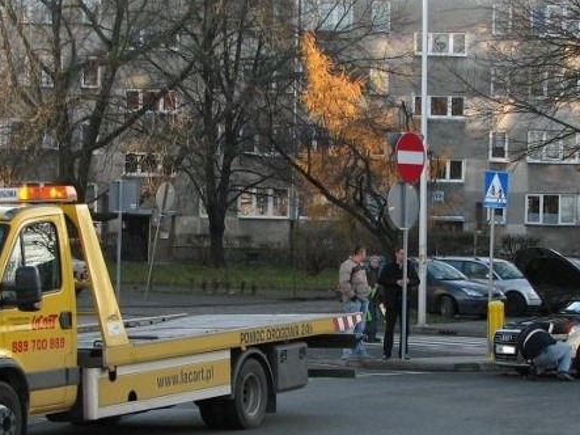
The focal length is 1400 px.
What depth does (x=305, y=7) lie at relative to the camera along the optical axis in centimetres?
4945

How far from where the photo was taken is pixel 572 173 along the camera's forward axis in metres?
65.5

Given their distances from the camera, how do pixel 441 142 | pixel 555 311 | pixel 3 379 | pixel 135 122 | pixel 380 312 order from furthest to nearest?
pixel 441 142
pixel 135 122
pixel 380 312
pixel 555 311
pixel 3 379

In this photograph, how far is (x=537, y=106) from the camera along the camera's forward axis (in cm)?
3237

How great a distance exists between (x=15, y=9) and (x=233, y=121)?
11428 millimetres

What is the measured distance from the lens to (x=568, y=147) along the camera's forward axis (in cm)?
3381

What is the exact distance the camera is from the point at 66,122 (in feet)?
129

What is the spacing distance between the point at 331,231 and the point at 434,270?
12.7 meters

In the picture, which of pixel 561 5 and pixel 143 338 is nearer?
pixel 143 338

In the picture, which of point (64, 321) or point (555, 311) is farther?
point (555, 311)

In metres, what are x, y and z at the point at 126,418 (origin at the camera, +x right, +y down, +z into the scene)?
(-1.85, 2.27, 15.73)

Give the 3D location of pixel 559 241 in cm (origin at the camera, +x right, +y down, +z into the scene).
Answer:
(1251, 112, 6465)

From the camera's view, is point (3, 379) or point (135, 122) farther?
point (135, 122)

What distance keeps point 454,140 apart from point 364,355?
42.3 m

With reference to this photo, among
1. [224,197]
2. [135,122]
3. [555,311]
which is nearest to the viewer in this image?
[555,311]

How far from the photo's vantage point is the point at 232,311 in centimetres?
3372

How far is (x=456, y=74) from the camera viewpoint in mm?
34183

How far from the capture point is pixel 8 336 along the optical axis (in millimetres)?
11670

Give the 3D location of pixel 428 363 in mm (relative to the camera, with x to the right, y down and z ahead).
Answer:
(2225, 2340, 22314)

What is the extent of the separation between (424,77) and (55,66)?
491 inches

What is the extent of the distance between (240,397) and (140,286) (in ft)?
101

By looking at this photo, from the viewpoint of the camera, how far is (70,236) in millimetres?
12834

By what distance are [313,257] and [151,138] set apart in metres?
8.43
